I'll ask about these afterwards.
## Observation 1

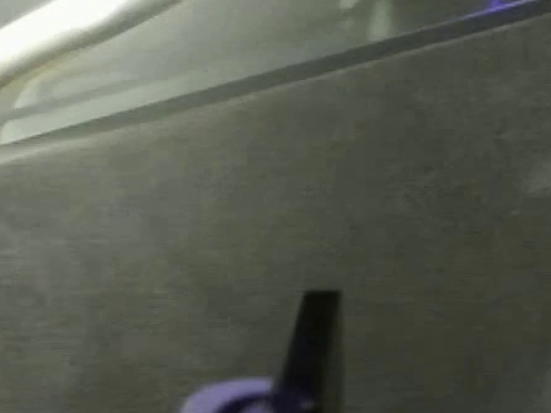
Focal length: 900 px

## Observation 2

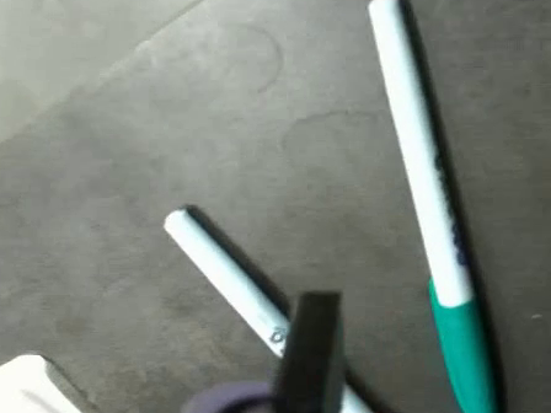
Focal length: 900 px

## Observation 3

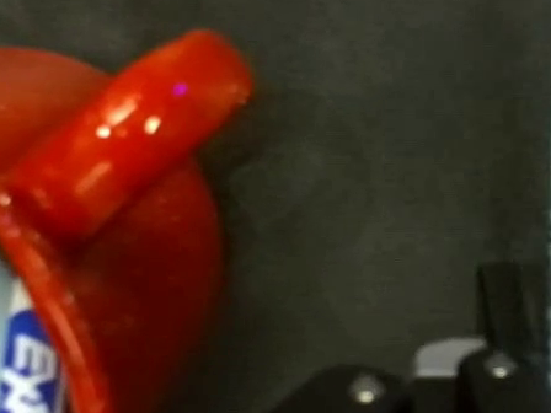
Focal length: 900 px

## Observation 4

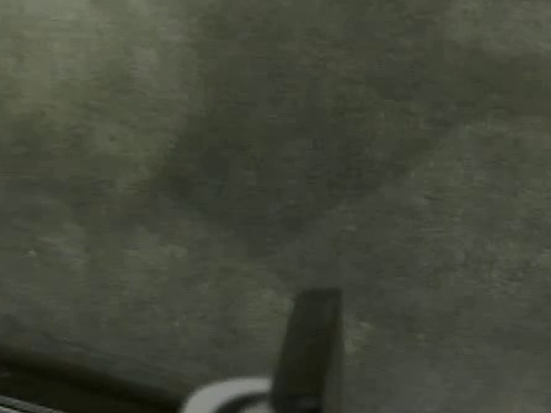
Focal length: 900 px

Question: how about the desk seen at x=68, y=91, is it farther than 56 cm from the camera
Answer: no

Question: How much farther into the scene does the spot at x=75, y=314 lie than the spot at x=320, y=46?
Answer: 10.9 cm

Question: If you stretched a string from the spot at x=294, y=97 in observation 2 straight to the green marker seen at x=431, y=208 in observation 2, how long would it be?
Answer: 5.1 cm

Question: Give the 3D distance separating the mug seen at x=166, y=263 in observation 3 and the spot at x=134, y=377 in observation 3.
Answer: 2.6 cm

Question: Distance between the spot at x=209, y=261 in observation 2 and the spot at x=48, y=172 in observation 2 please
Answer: 5.8 cm

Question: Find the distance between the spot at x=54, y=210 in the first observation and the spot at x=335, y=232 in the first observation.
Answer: 10.8 cm

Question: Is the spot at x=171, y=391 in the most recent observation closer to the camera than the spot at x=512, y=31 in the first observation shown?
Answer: no

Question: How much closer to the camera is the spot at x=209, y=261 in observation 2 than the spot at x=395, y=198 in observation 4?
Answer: 13.6 cm

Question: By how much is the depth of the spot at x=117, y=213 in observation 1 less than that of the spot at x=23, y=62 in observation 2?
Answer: 98.3 cm

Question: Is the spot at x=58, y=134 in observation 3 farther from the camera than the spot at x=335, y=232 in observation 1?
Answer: no

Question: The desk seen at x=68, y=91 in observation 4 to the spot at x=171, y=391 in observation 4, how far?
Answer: 17.8 cm

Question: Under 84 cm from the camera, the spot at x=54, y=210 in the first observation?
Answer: yes

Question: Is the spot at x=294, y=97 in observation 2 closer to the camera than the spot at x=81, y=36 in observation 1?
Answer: yes

